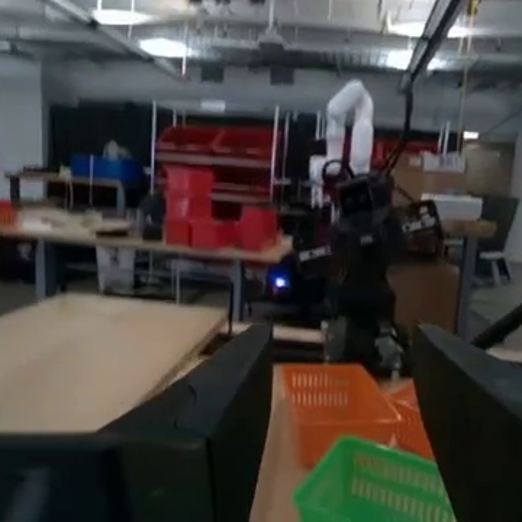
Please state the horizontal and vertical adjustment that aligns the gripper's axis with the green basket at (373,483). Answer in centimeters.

5 to the right, 28 down

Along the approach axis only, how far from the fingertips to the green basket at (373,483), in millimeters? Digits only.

245

